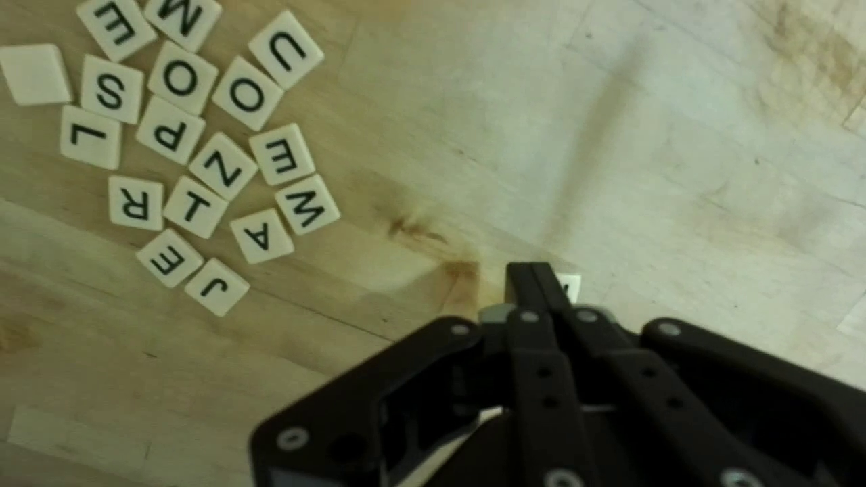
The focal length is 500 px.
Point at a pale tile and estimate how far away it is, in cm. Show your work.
Pixel: (278, 146)
Opposite edges: (273, 130), (290, 180)
Size in the image = √((290 - 273)² + (180 - 130)²) = 53 px
Actual size ≈ 1.9 cm
Depth = focal length × actual size / size in the image = 500 × 1.9 / 53 = 17.9 cm
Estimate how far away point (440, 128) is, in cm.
18.3
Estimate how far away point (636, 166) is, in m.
0.19
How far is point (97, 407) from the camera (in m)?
0.22
